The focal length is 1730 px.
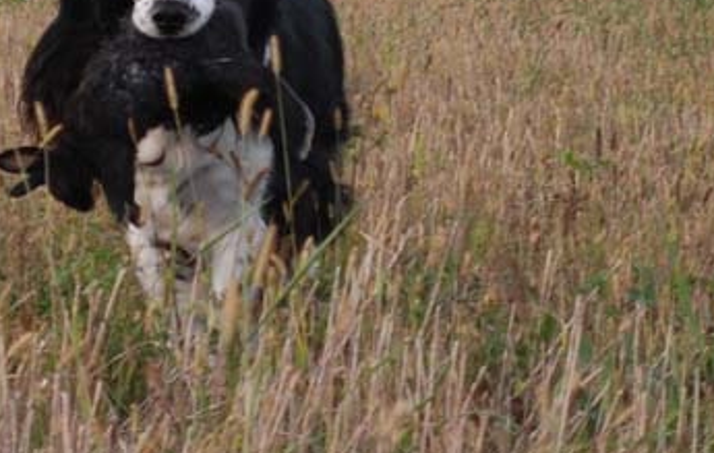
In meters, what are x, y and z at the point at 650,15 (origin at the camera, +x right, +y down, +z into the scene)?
(1.39, -1.00, 8.26)

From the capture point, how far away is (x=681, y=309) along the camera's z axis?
136 inches

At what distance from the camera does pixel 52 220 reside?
4.14 metres

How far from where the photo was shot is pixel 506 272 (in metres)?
3.90

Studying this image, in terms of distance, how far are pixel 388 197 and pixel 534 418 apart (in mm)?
1114

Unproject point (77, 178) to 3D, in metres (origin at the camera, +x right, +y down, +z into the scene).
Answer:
(-0.61, -0.10, 3.72)

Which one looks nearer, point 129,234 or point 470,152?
point 129,234

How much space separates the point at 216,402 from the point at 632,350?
0.96 meters

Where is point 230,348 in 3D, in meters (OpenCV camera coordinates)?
(-0.21, 0.21, 2.91)

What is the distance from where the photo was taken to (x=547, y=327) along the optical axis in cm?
356

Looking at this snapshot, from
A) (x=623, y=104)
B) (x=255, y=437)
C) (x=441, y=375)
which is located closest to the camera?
(x=255, y=437)

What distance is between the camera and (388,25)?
7.48 meters

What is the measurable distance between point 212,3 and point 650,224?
1.27 meters

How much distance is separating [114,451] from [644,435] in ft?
2.70

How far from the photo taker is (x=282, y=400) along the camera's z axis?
2.44m

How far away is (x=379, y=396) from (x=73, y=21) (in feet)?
5.44

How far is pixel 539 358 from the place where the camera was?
3385mm

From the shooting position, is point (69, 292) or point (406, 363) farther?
point (69, 292)

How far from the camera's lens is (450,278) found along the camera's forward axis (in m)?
3.65

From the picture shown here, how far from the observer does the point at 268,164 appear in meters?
3.72

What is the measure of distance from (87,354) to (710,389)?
1109mm

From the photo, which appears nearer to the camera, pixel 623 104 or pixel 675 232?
pixel 675 232

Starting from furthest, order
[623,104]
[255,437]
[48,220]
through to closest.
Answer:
[623,104]
[48,220]
[255,437]
